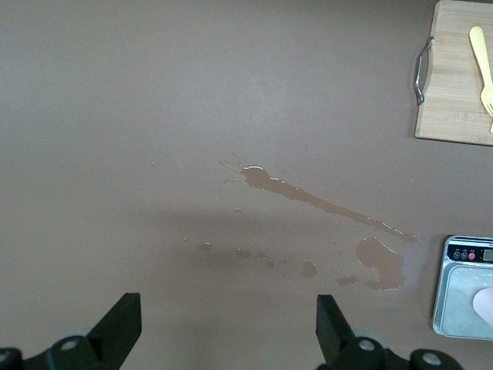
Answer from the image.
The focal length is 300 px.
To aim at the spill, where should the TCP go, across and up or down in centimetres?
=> right 15.2 centimetres, up 0.1 centimetres
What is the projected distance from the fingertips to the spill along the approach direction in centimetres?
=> 40.9 centimetres
